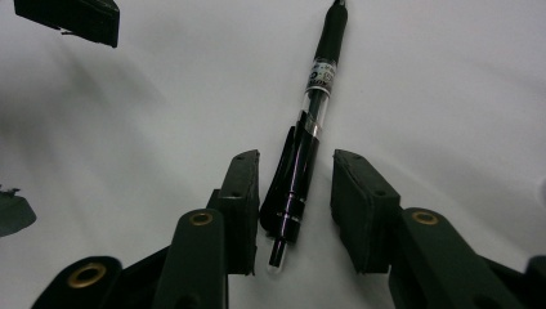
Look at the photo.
Prompt: Give the depth of the barrel at (x=318, y=83) relative to the camera.
Response: 5.0 in

Prompt: distance the spot at pixel (x=216, y=182) and the spot at pixel (x=164, y=202)
Response: 1.0 in

Prompt: Which is at less depth: the spot at pixel (x=200, y=117) or the spot at pixel (x=232, y=218)?
Response: the spot at pixel (x=232, y=218)

